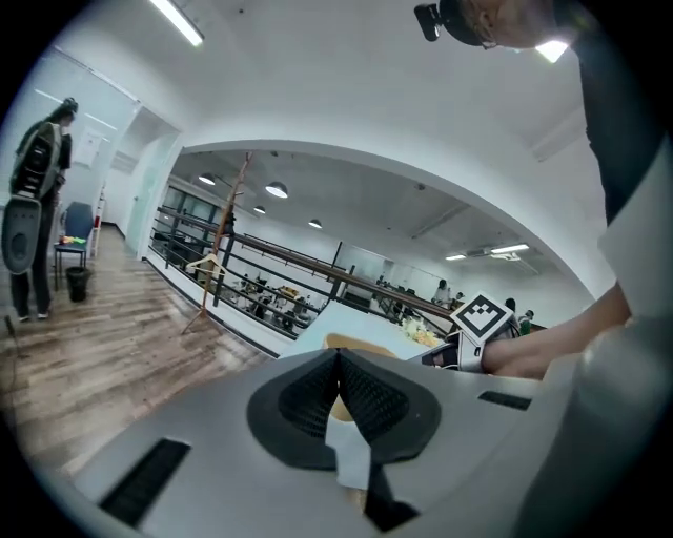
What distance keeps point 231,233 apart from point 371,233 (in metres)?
6.110

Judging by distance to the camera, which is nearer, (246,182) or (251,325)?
(251,325)

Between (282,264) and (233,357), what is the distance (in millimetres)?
6481

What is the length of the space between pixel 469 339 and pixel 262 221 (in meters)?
8.686

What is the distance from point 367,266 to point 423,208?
3.550 metres

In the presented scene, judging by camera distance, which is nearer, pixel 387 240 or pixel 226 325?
pixel 226 325

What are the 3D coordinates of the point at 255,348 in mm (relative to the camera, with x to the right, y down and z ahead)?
(-794, 758, 1366)

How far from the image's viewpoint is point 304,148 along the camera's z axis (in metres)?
1.496

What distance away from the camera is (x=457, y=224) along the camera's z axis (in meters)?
3.884

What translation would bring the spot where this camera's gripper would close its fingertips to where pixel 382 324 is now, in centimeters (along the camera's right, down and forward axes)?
(32.5, 33.4, 98.8)

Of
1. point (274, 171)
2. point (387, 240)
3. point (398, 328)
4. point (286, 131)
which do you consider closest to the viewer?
point (398, 328)

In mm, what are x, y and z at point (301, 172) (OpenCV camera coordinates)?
(-1107, -3112, 4503)

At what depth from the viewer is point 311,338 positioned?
582 millimetres

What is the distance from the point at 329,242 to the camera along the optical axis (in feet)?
23.376

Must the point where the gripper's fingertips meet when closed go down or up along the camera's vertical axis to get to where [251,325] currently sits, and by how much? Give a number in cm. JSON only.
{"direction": "down", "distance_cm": 55.1}

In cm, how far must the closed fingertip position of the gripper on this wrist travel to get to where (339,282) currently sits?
128.9

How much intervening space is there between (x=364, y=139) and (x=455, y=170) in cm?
95.0

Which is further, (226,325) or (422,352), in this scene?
(226,325)

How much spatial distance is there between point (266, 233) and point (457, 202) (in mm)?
7724

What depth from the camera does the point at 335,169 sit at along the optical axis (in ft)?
12.838

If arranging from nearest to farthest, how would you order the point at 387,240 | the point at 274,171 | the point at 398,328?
the point at 398,328 → the point at 274,171 → the point at 387,240

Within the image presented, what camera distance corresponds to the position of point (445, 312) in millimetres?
1237

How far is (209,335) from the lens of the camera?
121.9 cm

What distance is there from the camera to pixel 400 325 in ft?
4.153

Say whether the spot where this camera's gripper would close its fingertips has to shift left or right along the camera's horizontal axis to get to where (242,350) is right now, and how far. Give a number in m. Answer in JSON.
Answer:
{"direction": "left", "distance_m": 0.879}

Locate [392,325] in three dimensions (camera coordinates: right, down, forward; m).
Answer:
(0.433, 0.418, 1.147)

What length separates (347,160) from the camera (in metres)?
1.499
